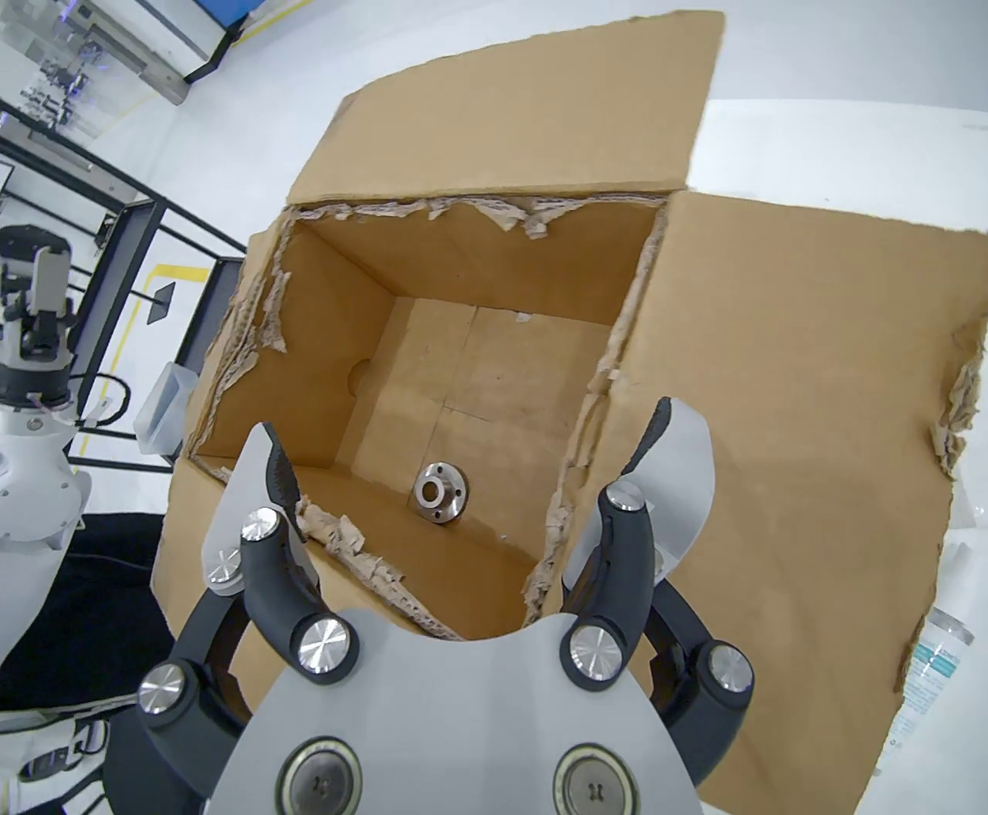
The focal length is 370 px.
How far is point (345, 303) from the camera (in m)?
0.369
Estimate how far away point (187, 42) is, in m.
2.880
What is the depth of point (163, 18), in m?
2.693
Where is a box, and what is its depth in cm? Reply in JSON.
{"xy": [485, 278], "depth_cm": 30.3}
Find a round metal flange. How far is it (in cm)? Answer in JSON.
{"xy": [441, 485], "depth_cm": 33.3}
